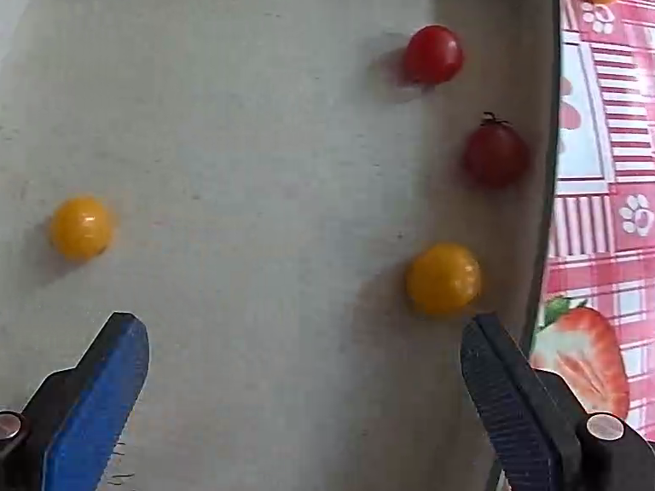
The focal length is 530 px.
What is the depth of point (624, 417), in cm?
17.8
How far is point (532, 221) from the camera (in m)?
0.16
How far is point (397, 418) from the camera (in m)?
0.17
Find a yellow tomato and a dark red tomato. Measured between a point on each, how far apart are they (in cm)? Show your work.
Yellow tomato: pixel (443, 278), depth ≈ 16.1 cm
Dark red tomato: pixel (433, 54), depth ≈ 18.0 cm
Offset in the image plane ≈ 7.6 cm
Depth offset = 18.0 − 16.1 = 1.9 cm
Total distance = √(offset in the image plane² + depth offset²) = √(7.6² + 1.9²) = 7.8 cm
